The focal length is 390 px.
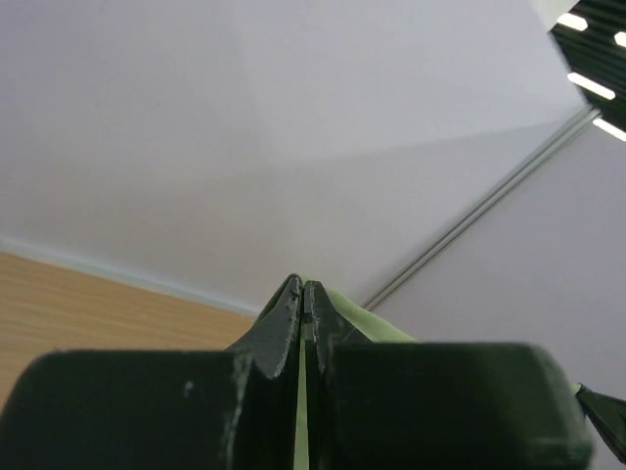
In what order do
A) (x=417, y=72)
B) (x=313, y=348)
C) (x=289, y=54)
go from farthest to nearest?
1. (x=417, y=72)
2. (x=289, y=54)
3. (x=313, y=348)

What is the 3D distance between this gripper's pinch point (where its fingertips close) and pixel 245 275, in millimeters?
827

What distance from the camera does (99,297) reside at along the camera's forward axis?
751 mm

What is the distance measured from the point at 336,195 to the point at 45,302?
60.1 centimetres

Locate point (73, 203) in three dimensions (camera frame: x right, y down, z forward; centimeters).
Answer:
(-43.7, -6.2, 69.2)

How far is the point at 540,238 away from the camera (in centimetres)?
89.8

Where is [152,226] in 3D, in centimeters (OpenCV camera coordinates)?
(-32.8, -2.1, 77.6)

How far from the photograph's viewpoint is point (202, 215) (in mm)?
799

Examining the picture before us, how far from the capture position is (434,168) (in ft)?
2.952

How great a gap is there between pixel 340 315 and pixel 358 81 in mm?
673

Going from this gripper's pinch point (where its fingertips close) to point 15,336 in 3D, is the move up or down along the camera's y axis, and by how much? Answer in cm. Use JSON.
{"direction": "down", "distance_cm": 13.9}

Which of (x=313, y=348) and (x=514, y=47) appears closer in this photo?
(x=313, y=348)

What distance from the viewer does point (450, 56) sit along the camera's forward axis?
2.341 ft

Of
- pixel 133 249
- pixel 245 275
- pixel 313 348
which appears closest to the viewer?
pixel 313 348

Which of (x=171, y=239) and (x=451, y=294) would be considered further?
(x=451, y=294)

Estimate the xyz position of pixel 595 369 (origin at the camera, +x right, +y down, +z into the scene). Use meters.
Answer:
(0.553, 0.260, 0.746)

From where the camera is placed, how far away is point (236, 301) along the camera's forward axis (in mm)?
1003

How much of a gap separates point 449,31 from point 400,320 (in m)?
0.744

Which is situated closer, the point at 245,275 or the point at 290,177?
the point at 290,177

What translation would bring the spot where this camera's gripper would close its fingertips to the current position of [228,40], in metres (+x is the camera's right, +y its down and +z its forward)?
(-0.129, -0.322, 0.441)

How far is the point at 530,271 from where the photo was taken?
35.12 inches

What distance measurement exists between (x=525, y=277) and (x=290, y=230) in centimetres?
56.2

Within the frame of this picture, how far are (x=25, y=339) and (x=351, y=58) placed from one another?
0.712 metres

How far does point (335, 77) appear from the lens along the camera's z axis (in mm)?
682

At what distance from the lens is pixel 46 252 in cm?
73.5

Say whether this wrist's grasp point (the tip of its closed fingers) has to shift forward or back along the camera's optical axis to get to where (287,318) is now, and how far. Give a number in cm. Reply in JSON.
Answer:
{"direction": "back", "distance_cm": 4.9}

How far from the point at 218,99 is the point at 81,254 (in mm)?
425
